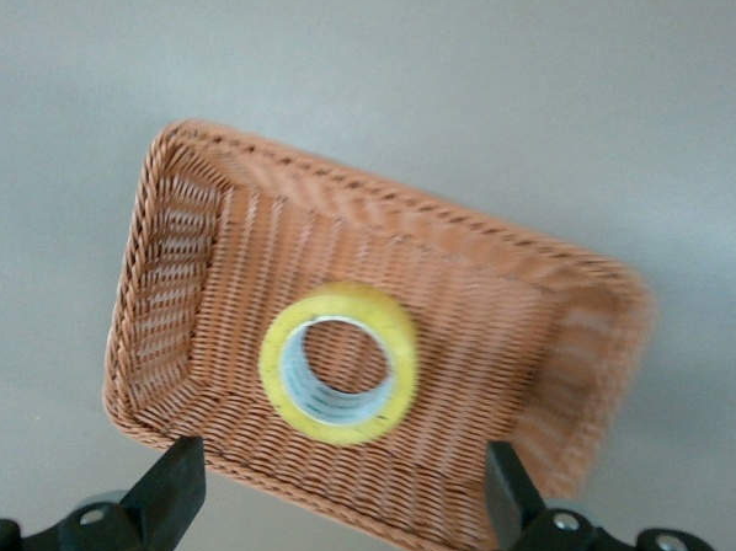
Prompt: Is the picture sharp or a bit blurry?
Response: The picture is a bit blurry, especially toward the right side.

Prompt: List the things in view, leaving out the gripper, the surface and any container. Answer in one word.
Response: Tape

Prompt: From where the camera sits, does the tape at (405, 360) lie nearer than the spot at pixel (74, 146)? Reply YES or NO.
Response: YES.

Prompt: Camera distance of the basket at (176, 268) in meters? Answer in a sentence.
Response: From the viewpoint of this photo, the basket at (176, 268) is 0.367 meters away.

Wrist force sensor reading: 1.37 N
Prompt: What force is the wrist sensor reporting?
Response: 1.37 N

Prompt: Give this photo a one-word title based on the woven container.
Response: Basket

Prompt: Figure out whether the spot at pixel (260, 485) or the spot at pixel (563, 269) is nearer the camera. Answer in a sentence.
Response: In the comparison between the spot at pixel (563, 269) and the spot at pixel (260, 485), the closer to the camera is the spot at pixel (563, 269).

